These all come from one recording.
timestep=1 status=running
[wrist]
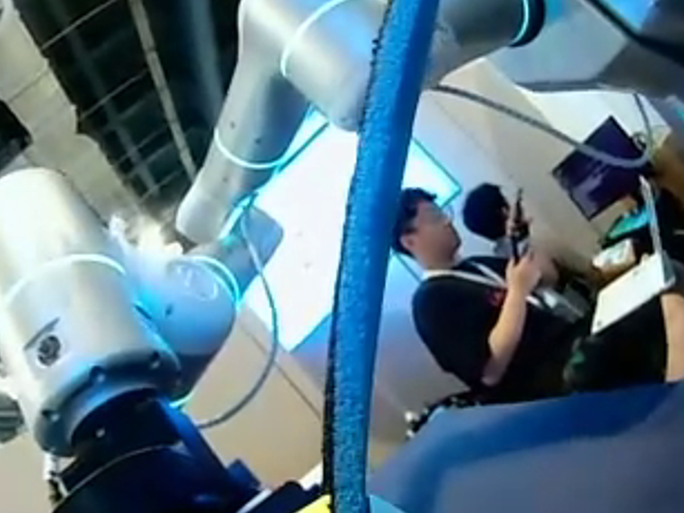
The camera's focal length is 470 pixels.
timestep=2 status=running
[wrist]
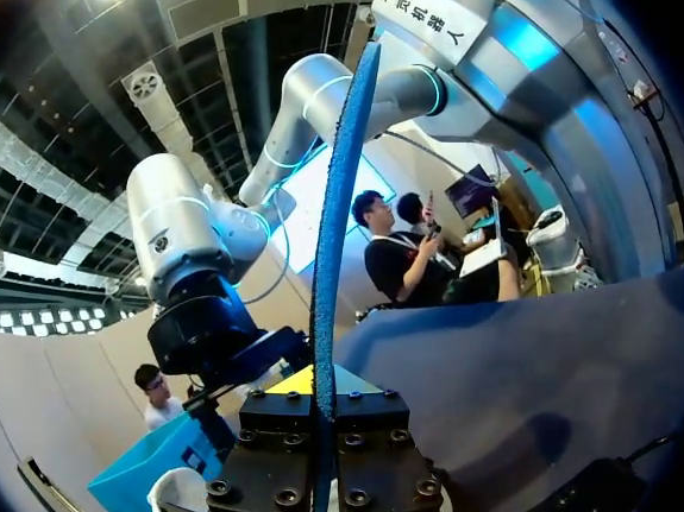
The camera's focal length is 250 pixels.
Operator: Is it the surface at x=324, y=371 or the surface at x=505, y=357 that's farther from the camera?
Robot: The more distant is the surface at x=505, y=357.
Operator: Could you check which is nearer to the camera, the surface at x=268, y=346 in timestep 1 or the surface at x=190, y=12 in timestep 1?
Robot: The nearer one is the surface at x=268, y=346 in timestep 1.
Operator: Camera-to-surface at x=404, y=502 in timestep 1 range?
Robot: The surface at x=404, y=502 in timestep 1 sits about 64 centimetres away.
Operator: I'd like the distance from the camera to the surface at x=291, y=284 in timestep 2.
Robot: Close to 229 centimetres.
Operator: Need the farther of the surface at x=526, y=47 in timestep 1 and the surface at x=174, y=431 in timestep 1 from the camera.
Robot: It would be the surface at x=526, y=47 in timestep 1.
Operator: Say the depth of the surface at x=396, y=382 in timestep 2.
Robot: Maybe 39 centimetres.
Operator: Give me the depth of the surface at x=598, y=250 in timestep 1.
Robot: Maybe 241 centimetres.
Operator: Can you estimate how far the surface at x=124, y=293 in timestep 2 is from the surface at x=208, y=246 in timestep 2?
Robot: My estimate is 747 centimetres.
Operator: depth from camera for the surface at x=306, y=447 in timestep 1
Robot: About 217 centimetres.
